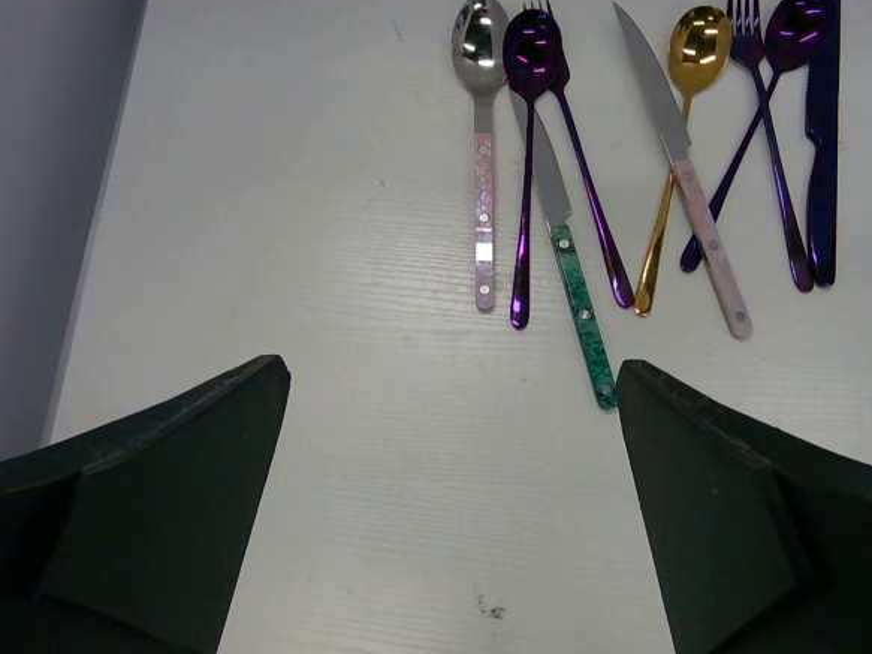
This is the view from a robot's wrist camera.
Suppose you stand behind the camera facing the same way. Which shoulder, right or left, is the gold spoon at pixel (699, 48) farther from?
Left
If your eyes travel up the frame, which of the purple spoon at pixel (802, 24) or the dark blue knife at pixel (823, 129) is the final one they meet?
The purple spoon
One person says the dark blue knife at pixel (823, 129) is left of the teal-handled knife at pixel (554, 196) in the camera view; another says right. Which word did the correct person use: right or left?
Right
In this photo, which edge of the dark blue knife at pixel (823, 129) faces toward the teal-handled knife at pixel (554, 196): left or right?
Left
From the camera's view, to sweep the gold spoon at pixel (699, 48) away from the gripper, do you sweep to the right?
Yes
